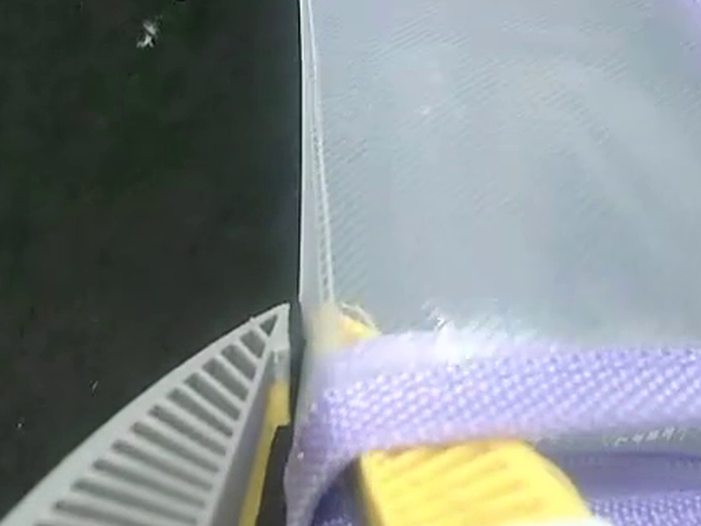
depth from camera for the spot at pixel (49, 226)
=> The spot at pixel (49, 226) sits about 0.268 meters away.
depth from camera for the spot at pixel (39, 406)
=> The spot at pixel (39, 406) sits about 0.267 meters away.
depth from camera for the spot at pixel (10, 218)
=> The spot at pixel (10, 218) sits about 0.269 meters away.
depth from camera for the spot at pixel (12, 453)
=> The spot at pixel (12, 453) sits about 0.268 meters away.
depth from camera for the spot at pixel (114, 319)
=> The spot at pixel (114, 319) sits about 0.267 meters away.
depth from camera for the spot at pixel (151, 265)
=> The spot at pixel (151, 265) sits about 0.267 meters away.
